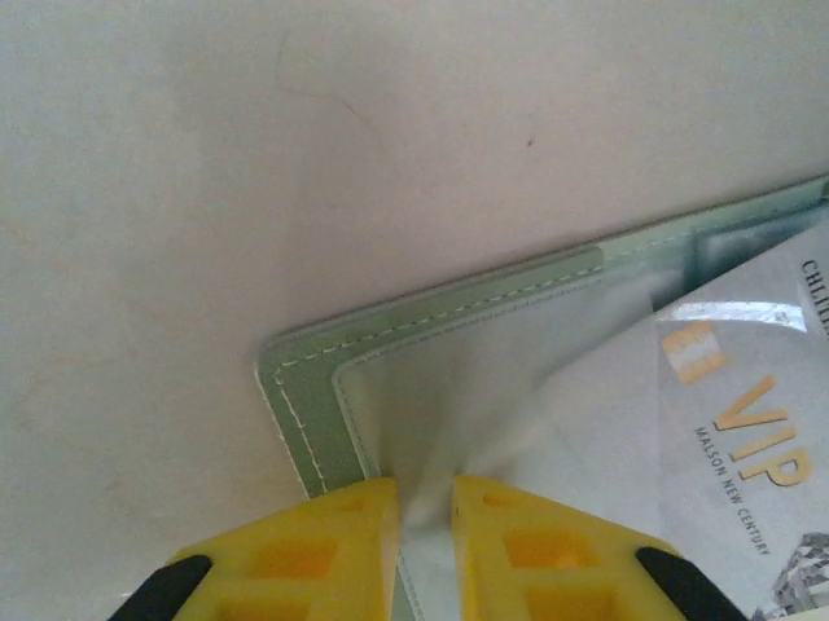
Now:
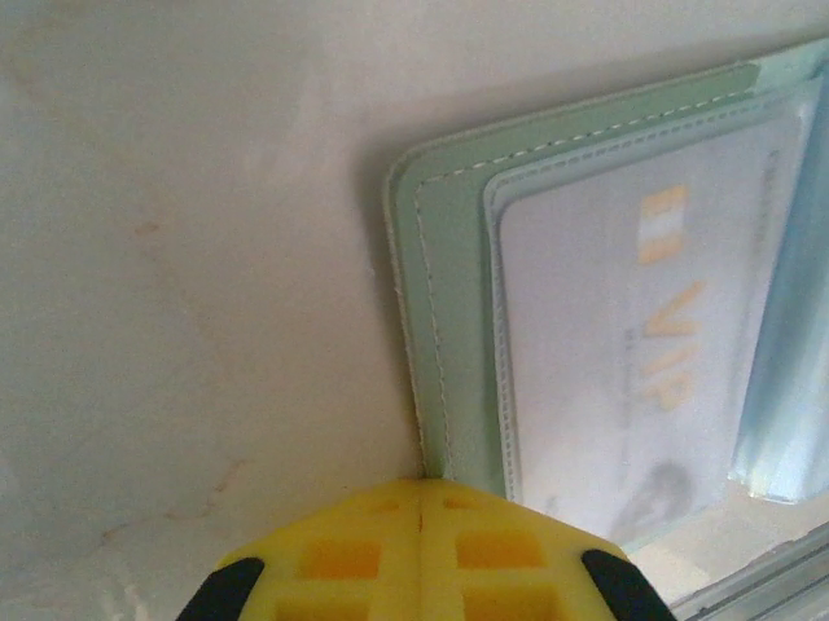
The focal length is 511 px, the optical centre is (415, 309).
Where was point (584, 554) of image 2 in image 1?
on the gripper
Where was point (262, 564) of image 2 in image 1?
on the gripper
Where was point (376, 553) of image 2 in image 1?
on the gripper
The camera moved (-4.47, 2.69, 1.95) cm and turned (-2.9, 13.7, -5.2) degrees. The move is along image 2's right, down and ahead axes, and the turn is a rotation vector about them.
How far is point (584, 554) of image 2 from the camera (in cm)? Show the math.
Match in image 1: it moves with the camera, so can't triangulate
Depth: about 6.2 cm
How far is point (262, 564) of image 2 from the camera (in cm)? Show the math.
Match in image 1: it moves with the camera, so can't triangulate
Depth: about 6.2 cm
